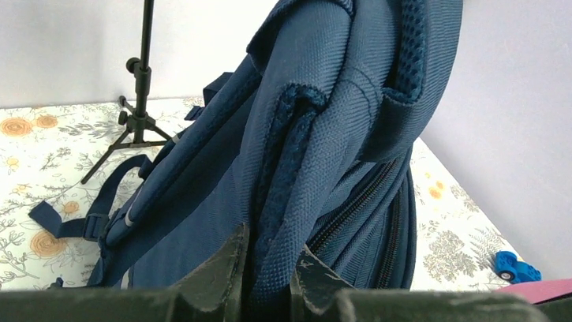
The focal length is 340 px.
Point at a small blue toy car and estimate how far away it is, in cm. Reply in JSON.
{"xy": [517, 267], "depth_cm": 69.2}
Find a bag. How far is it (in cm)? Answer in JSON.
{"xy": [332, 131], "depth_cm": 9.7}
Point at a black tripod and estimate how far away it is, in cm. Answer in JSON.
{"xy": [138, 115], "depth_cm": 49.8}
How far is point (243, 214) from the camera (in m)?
0.106
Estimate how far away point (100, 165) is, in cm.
50.3
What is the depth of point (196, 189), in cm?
20.1
